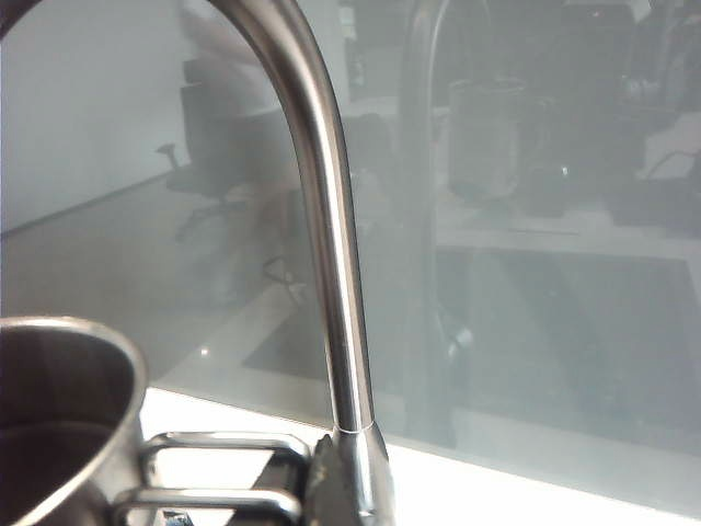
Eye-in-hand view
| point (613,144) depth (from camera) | 9.7 in. |
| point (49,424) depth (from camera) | 4.6 in. |
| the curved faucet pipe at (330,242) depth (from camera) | 9.6 in. |
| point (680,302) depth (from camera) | 10.5 in. |
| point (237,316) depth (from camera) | 15.8 in. |
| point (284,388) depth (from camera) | 16.4 in. |
